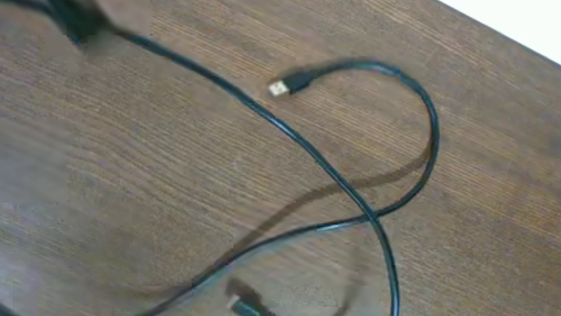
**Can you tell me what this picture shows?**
Black cables with small metal-tipped connectors lie across a brown wood-grain surface, with a plain white area in the top right corner.

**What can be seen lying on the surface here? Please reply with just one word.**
Cables

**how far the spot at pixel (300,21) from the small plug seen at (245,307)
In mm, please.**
The distance is about 234 millimetres.

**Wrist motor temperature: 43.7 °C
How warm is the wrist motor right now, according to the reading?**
43.7 °C

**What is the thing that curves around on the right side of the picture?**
A black cable

